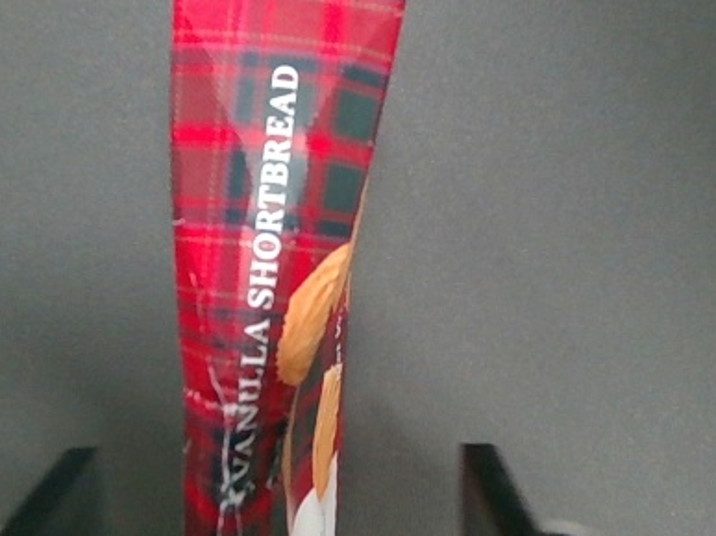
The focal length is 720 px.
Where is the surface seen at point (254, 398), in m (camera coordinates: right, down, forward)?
(-0.018, 0.022, 0.124)

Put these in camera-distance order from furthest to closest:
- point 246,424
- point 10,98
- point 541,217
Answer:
point 541,217
point 10,98
point 246,424

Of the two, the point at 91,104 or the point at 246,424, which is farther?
the point at 91,104

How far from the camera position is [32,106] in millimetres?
215

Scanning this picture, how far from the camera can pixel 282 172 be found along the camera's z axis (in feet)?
0.400

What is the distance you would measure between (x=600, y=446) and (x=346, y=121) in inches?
6.74

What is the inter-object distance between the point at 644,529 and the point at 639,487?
1.5 cm

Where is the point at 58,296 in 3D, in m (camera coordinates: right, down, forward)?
(-0.094, 0.009, 0.221)

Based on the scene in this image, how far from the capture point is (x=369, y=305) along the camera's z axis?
0.234 metres

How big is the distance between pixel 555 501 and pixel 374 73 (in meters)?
0.177

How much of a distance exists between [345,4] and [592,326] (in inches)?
6.28

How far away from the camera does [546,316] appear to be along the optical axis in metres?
0.241

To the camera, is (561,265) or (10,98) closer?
(10,98)

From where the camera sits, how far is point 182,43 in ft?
0.396

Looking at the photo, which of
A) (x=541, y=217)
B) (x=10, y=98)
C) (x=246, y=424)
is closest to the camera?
(x=246, y=424)

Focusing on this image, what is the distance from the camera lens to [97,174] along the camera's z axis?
219 mm

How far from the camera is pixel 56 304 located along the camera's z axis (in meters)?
0.221

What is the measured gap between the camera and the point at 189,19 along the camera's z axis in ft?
0.394

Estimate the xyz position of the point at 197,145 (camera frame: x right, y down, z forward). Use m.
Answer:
(-0.028, -0.021, 0.121)

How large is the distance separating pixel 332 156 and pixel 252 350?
3.6 centimetres

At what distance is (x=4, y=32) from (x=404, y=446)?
0.182 meters

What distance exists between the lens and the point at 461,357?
0.783ft

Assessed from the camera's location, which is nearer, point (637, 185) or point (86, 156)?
point (86, 156)
